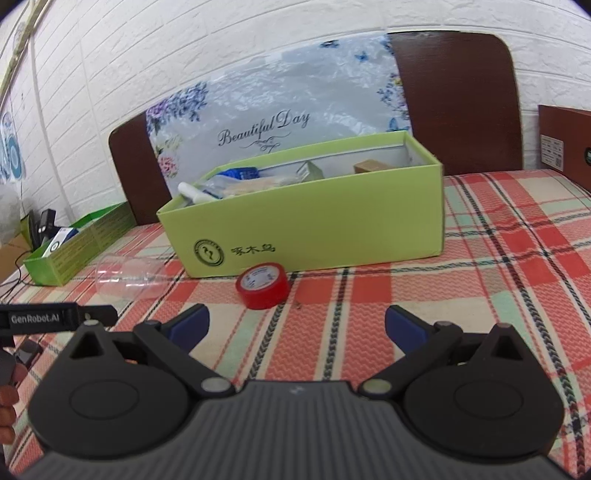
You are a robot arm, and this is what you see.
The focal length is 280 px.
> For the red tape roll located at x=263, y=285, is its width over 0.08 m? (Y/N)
N
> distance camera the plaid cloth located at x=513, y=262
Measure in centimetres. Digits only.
18.5
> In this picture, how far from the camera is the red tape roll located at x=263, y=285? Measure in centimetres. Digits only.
22.7
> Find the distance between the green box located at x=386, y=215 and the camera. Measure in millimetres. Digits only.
215
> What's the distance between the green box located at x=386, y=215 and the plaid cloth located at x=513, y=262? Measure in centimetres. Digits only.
12.8
